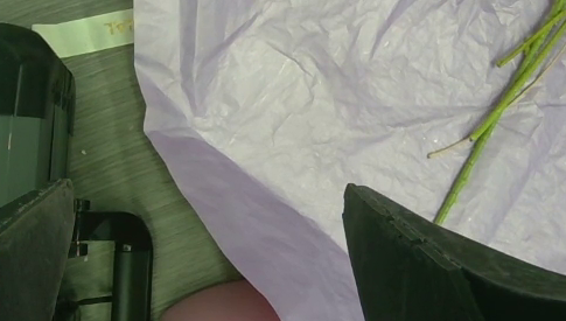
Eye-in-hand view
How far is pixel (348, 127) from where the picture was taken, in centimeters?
Approx. 37.7 cm

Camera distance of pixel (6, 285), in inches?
Approx. 3.8 in

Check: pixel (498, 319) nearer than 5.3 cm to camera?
No

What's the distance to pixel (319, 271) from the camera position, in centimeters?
Approx. 32.6 cm

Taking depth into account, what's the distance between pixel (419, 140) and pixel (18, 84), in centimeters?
Approx. 28.3 cm

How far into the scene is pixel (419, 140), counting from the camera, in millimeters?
Approx. 394 mm

